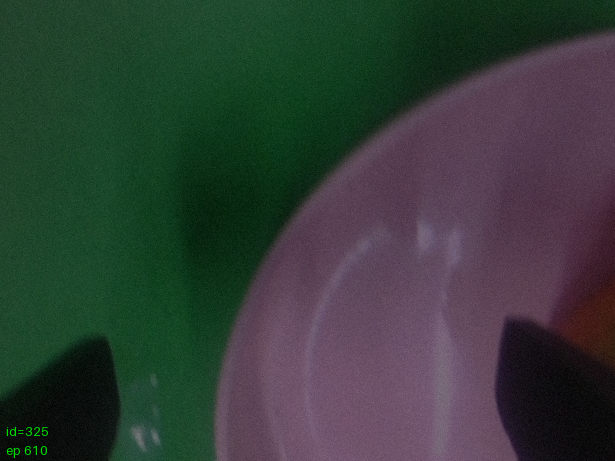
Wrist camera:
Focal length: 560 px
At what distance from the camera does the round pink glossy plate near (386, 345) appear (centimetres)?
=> About 15.4 centimeters
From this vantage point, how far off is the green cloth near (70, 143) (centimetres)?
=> About 13.2 centimeters
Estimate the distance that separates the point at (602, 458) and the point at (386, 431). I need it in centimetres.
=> About 8.6 centimeters
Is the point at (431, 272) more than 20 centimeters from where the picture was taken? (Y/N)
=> N
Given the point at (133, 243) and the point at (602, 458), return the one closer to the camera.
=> The point at (602, 458)
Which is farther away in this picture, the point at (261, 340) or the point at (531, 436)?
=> The point at (261, 340)
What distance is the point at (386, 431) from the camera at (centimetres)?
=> About 16.2 centimeters
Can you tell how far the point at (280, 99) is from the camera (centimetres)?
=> About 13.3 centimeters
